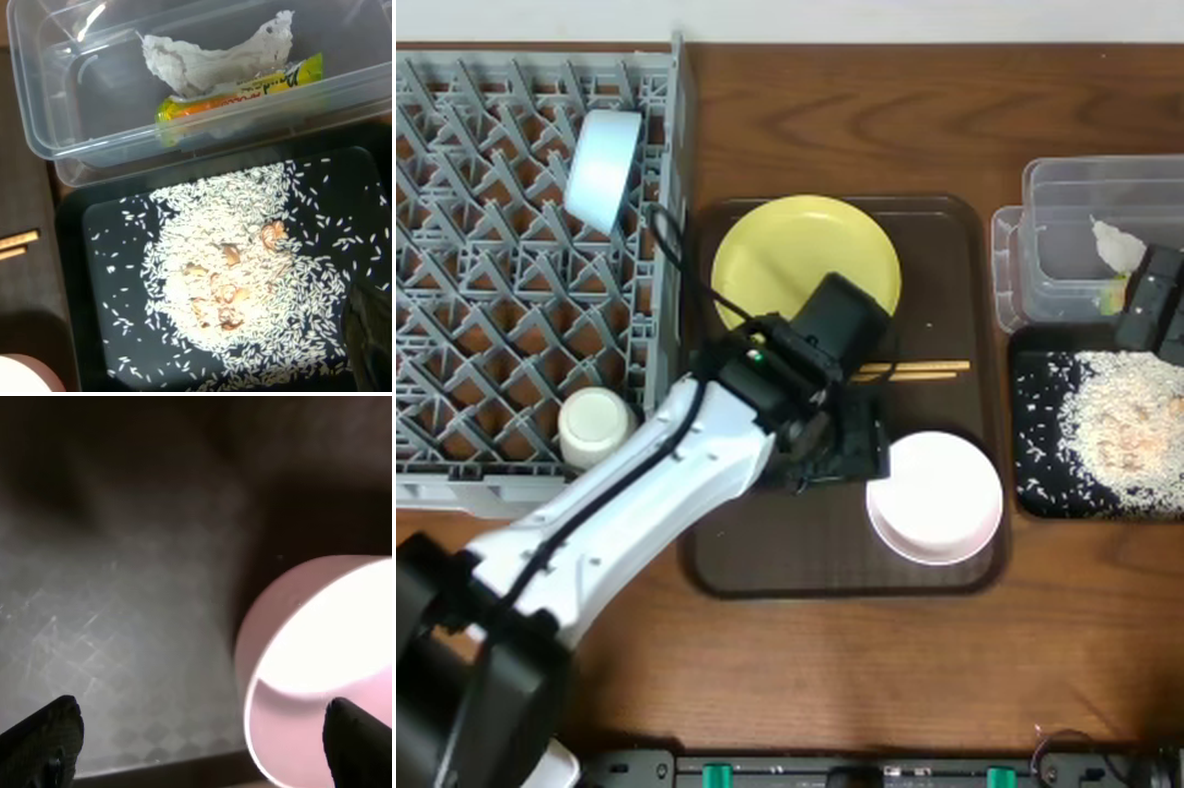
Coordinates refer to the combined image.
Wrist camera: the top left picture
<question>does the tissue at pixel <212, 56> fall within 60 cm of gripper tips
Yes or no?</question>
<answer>Yes.</answer>
